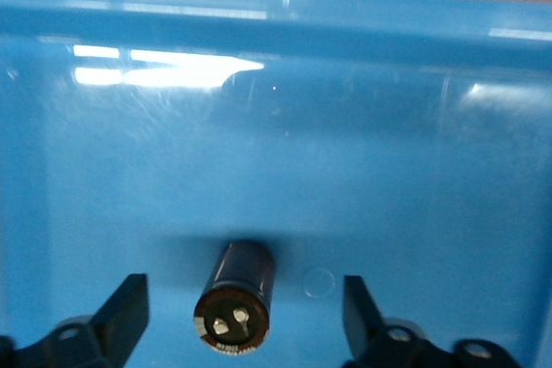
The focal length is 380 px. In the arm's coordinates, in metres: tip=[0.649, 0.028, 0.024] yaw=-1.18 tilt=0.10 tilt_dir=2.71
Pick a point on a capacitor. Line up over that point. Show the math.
Capacitor: at (237, 297)
Going straight down, the gripper lands at: (244, 300)
Gap right in the image: about 0.001 m
Gap up in the image: about 0.016 m
Image right, in the arm's axes = (cos(yaw), sin(yaw)) = (cos(-1.18), sin(-1.18)) = (0.381, -0.925)
Image up, in the arm's axes = (-sin(yaw), cos(yaw)) = (0.925, 0.381)
Move = gap right * image right + gap up * image up = 0.001 * (0.381, -0.925) + 0.016 * (0.925, 0.381) = (0.015, 0.005) m
New position = tip + move = (0.649, 0.028) + (0.015, 0.005) = (0.664, 0.033) m
Distance to move = sqrt(0.015^2 + 0.005^2) = 0.016 m
Lined up to begin with (within 0.02 m)? 0.016 < 0.02, so yes
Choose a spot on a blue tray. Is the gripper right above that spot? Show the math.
Blue tray: at (420, 174)
Going straight down, the gripper lands at: (244, 300)
Gap right in the image: about 0.080 m
Gap up in the image: about 0.052 m
Image right, in the arm's axes = (cos(yaw), sin(yaw)) = (cos(-1.18), sin(-1.18)) = (0.381, -0.925)
Image up, in the arm's axes = (-sin(yaw), cos(yaw)) = (0.925, 0.381)
Move = gap right * image right + gap up * image up = 0.080 * (0.381, -0.925) + 0.052 * (0.925, 0.381) = (0.079, -0.054) m
New position = tip + move = (0.649, 0.028) + (0.079, -0.054) = (0.728, -0.026) m
Distance to move = sqrt(0.079^2 + (-0.054)^2) = 0.096 m
Lined up (within 0.02 m)? 0.096 >= 0.02, so no
